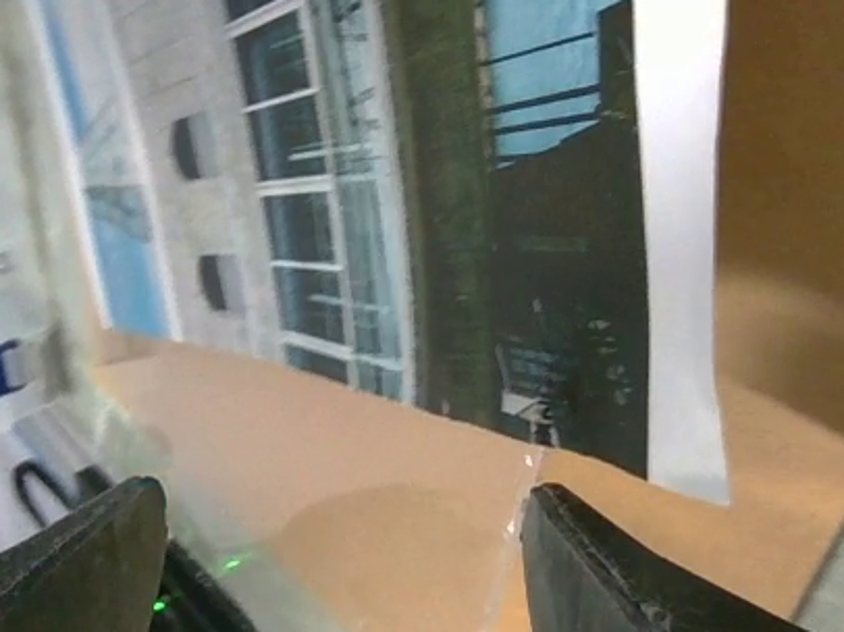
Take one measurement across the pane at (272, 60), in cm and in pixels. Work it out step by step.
True size: about 1.6 cm
Edge pixels: (264, 26), (280, 93)
Size in pixels = sqrt((280 - 264)^2 + (93 - 26)^2) = 69 px
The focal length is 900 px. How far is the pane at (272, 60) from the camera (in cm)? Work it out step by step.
Distance = focal length * true size / size in pixels = 900 * 1.6 / 69 = 20.9 cm
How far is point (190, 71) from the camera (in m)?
0.234
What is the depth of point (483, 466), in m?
0.229
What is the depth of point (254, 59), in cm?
20.4
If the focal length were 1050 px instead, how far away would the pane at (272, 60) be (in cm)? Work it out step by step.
Distance = focal length * true size / size in pixels = 1050 * 1.6 / 69 = 24.3 cm
